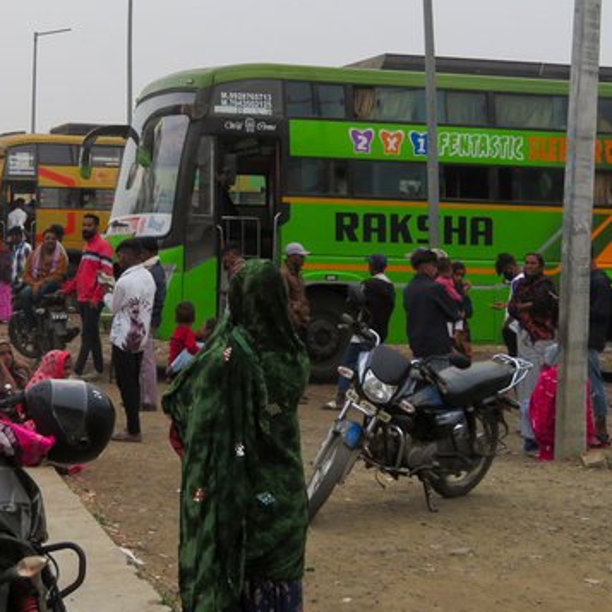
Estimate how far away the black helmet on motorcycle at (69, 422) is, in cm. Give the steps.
Opposite edges: (25, 413), (116, 413)
Real size ≈ 28.4 cm
Size in pixels = 116 - 25 = 91 px
Focal length ≈ 1320 px
Depth = focal length · real size / size in pixels = 1320 · 28.4 / 91 = 412.0 cm
